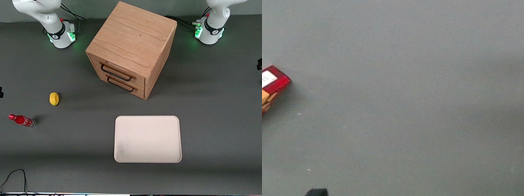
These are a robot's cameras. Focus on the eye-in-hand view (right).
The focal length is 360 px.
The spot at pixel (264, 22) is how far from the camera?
Approximately 621 mm.
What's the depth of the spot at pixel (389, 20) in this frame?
577 mm.
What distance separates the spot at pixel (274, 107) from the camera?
Roughly 675 mm from the viewpoint.
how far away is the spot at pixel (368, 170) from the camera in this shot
That's 688 mm.
